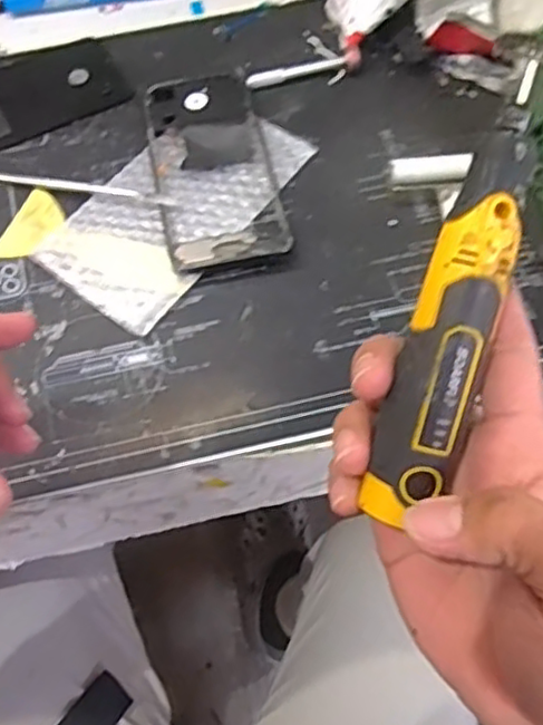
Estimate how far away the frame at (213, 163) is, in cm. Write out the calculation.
Opposite edges: (195, 77), (234, 263)
Physical size ≈ 12.2 cm
Apparent size = √((234 − 195)² + (263 − 77)²) = 190 px
Focal length ≈ 710 px
Distance from the camera = focal length × physical size / apparent size = 710 × 12.2 / 190 = 45.6 cm
